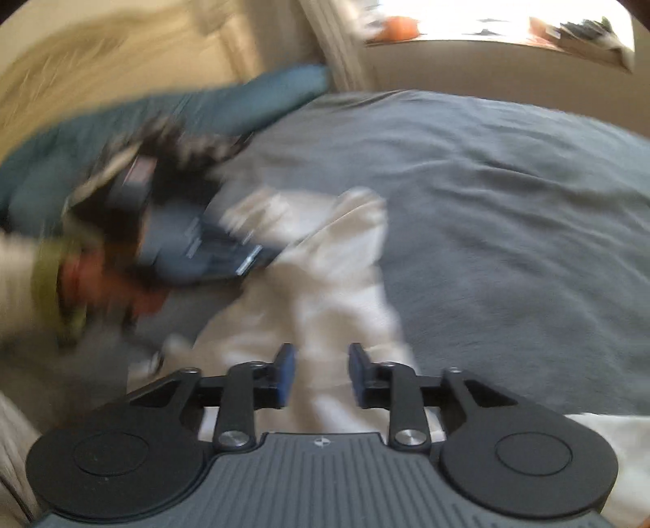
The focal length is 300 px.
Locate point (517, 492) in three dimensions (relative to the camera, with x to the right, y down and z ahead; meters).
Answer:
(0.038, 0.041, 0.038)

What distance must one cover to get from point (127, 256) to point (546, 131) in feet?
2.435

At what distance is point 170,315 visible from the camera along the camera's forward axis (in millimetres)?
368

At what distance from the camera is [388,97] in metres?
0.793

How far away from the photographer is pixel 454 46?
1.051 meters

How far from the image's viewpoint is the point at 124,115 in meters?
0.749

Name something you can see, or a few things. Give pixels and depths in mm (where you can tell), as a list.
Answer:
- sweatshirt [325,284]
- teal pillow [203,110]: 780 mm
- grey cover [508,203]: 334 mm

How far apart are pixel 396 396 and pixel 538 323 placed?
22.2 cm

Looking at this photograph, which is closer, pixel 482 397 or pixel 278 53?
pixel 482 397

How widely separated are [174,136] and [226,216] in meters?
0.361

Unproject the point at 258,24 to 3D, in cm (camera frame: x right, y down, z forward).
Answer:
(-34.4, -136.3, 117.1)

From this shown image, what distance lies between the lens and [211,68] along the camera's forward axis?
1128 mm

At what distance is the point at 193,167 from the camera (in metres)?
0.622

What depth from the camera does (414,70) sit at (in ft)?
4.217

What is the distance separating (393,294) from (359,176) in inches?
10.09

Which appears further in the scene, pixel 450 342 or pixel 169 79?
pixel 169 79

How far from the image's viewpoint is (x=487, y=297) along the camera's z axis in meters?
0.253

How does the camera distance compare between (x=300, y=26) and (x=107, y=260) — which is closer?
(x=107, y=260)
